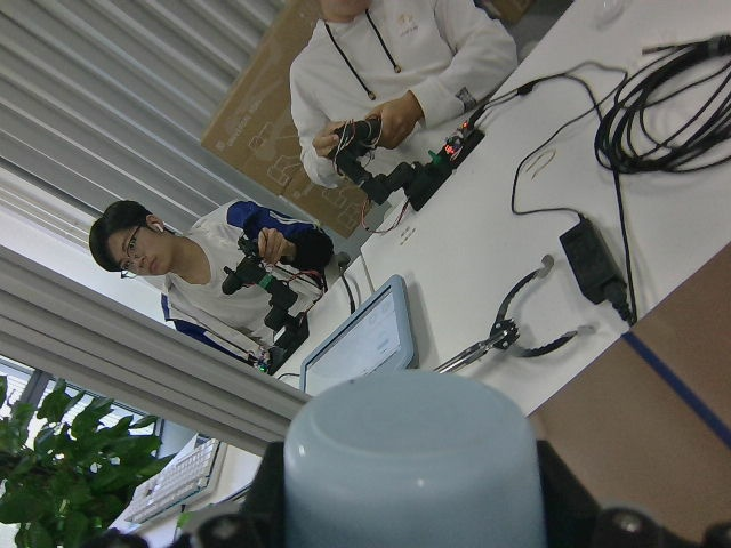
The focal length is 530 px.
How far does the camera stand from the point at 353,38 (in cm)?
129.1

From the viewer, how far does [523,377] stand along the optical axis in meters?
0.658

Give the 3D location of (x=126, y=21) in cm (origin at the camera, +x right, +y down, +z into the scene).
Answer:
(-128.2, -130.6, 274.9)

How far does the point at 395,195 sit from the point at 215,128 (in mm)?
1773

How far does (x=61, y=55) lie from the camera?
9.116 feet

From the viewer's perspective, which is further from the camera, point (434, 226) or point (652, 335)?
point (434, 226)

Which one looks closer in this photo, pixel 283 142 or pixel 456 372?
pixel 456 372

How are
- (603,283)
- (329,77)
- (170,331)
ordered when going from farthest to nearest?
(329,77)
(603,283)
(170,331)

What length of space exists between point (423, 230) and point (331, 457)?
926 mm

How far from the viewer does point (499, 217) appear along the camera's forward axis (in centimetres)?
85.6

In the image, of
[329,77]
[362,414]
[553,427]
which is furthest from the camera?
[329,77]

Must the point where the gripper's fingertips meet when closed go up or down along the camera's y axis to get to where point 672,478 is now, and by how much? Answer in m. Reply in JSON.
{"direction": "down", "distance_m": 0.102}

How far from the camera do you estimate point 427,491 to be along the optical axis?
0.327ft

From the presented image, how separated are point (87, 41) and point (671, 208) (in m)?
3.053

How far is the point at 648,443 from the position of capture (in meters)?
0.434

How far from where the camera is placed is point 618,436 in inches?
17.94

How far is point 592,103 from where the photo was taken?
81.6 cm

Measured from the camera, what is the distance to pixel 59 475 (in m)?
2.576

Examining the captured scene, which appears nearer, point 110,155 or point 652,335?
point 652,335

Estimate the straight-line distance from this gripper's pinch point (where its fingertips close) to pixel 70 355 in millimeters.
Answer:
312

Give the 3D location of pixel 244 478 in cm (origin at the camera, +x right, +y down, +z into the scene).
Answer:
(-25.1, 41.3, 104.8)

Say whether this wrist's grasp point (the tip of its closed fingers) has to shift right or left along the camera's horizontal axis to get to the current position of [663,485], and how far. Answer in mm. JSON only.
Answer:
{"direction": "right", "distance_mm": 217}

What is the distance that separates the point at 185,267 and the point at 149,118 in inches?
73.47

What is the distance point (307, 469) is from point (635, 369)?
44.2cm

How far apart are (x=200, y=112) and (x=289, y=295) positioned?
2.220m

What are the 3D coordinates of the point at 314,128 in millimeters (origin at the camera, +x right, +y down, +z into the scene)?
(-152, -381, 1411)

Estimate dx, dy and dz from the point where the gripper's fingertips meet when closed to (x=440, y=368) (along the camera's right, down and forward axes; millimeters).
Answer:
(85, 75, 576)
